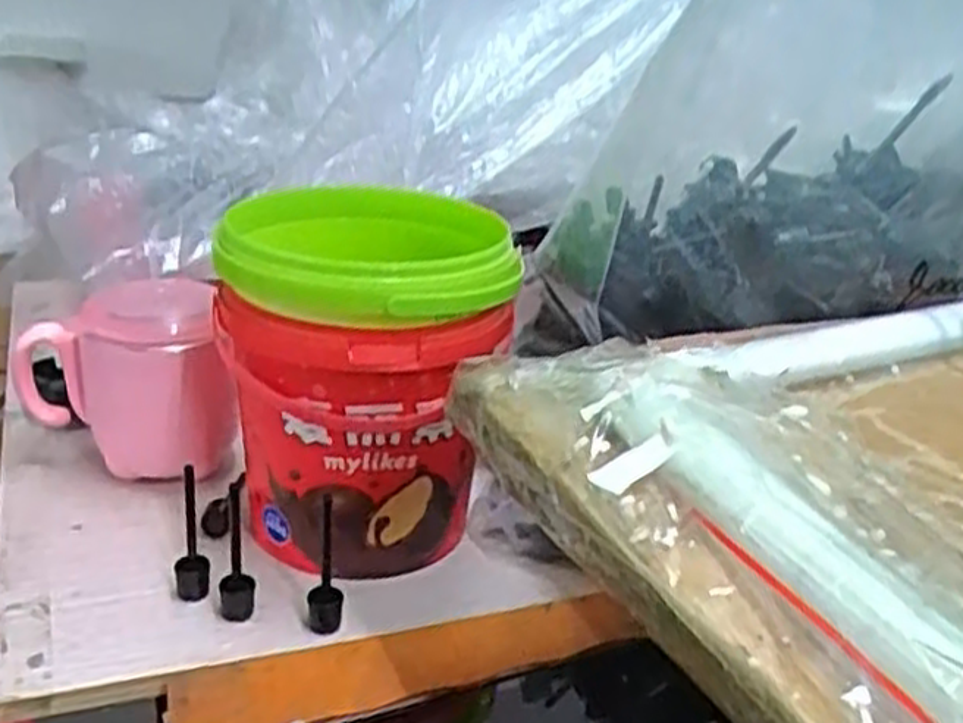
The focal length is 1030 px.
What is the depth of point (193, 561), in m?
0.44
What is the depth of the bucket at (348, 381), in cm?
49.0
